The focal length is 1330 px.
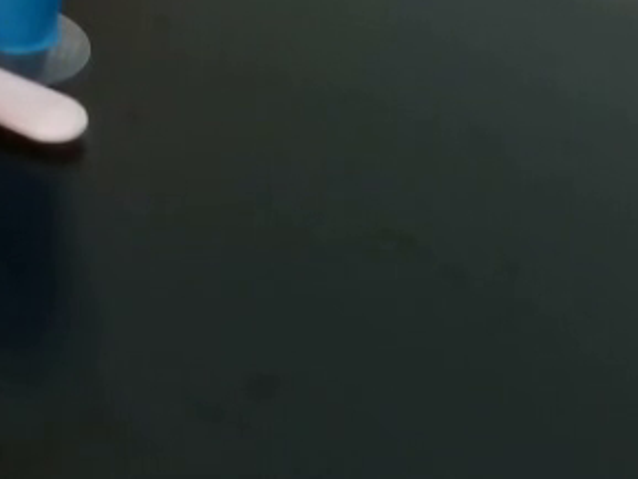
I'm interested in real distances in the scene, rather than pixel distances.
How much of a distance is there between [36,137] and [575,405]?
17.6cm

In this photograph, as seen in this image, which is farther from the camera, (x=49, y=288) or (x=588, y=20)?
(x=588, y=20)

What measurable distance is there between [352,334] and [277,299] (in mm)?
23

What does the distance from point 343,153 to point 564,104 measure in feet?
0.309

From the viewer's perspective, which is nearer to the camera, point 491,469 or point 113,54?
point 491,469

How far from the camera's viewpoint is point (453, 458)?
1.093 feet

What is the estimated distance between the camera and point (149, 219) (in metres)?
0.386

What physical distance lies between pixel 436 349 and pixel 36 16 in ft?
0.561

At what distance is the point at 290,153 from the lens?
1.390 ft

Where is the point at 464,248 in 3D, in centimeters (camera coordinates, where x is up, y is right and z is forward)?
(-0.3, 4.4, 40.0)

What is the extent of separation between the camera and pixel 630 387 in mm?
364

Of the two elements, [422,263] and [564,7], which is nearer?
[422,263]

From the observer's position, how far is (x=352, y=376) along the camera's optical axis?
350 millimetres

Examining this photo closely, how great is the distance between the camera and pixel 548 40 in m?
0.508

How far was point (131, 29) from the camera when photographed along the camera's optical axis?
46.5 cm

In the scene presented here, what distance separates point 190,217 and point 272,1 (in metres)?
0.135

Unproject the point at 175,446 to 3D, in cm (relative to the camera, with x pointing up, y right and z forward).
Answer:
(-5.0, -3.4, 32.2)

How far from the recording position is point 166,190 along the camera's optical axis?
1.307 feet

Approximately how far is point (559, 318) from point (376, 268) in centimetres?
5.5

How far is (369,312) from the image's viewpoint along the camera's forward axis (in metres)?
0.371

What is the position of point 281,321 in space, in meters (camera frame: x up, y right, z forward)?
(-0.022, -0.010, 0.363)
